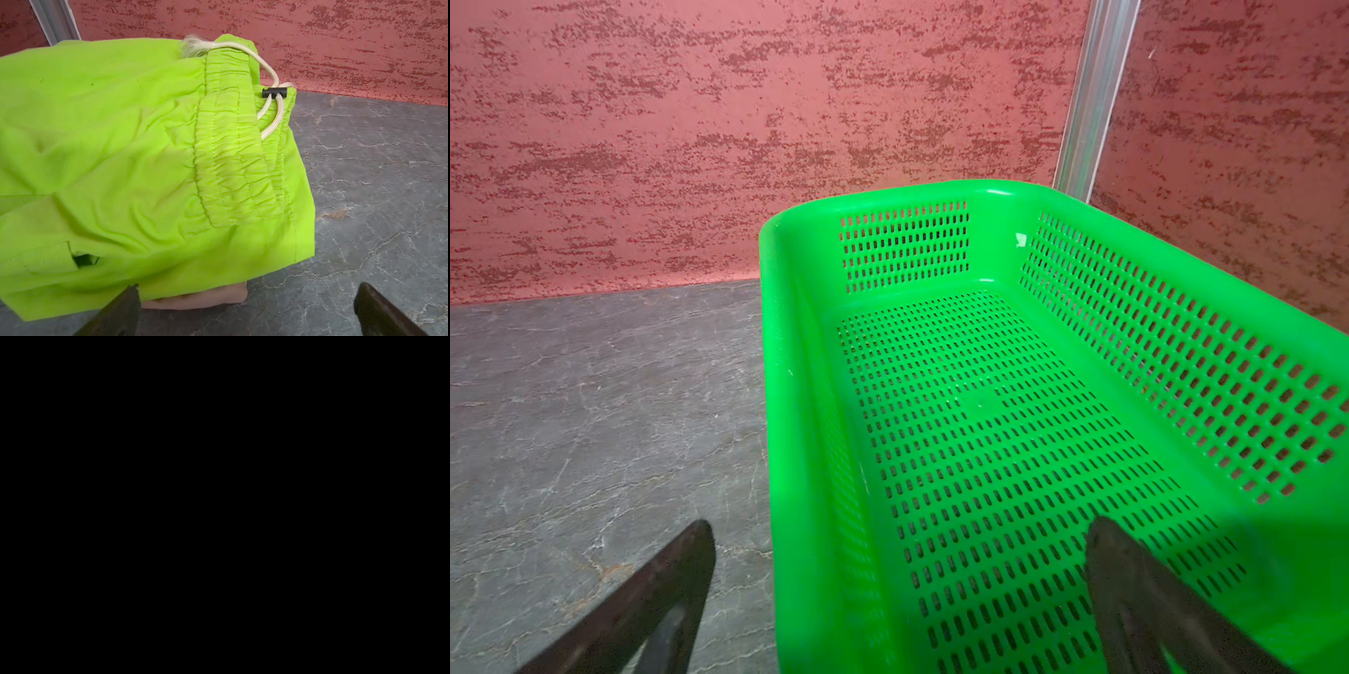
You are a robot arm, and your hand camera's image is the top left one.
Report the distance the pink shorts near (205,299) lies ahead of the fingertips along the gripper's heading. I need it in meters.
Around 0.041 meters forward.
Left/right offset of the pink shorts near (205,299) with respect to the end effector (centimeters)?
2.9 centimeters to the left, more or less.
